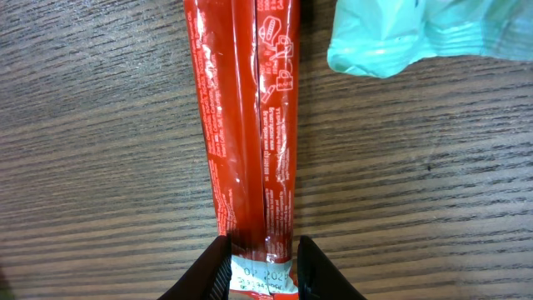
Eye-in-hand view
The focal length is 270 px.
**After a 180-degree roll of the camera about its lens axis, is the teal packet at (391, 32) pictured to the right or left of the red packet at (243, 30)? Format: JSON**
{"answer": "left"}

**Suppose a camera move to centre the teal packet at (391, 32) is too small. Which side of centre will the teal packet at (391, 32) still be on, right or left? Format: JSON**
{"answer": "right"}

